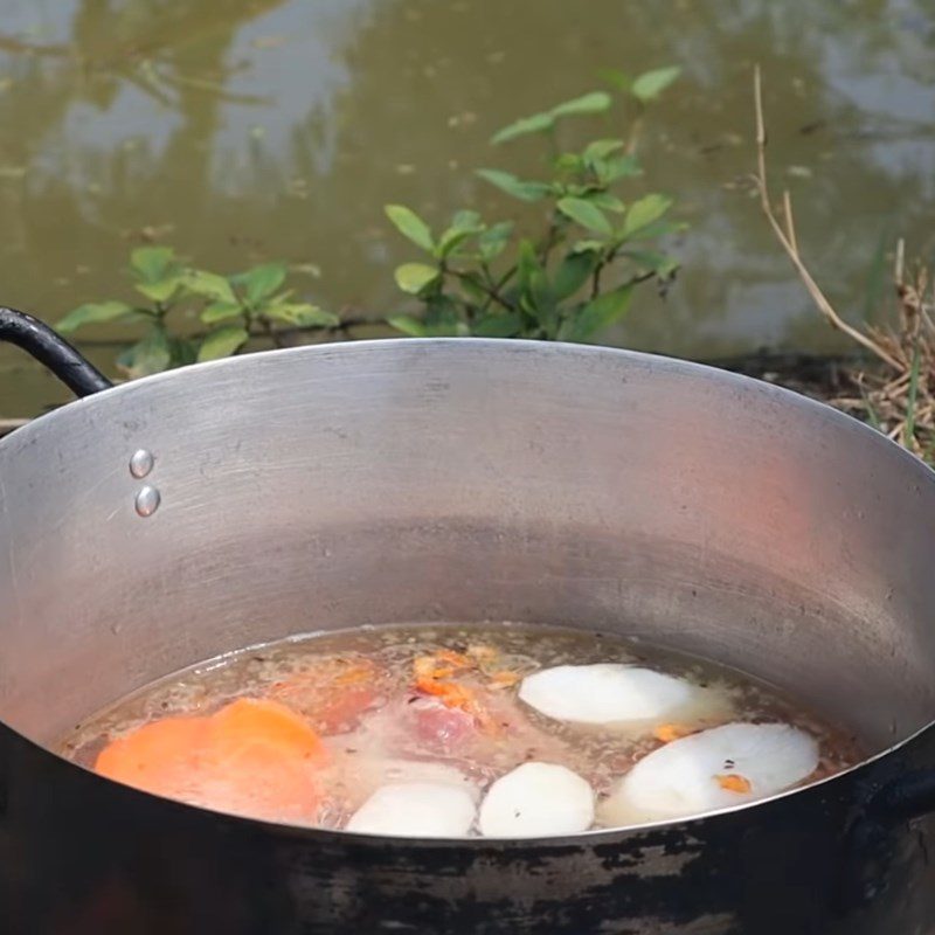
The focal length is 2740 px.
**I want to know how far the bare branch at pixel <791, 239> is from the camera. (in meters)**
1.89 meters.

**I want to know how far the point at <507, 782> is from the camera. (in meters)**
1.23 meters.

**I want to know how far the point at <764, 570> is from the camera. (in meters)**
1.33 meters.

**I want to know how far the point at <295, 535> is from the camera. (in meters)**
1.37 meters.

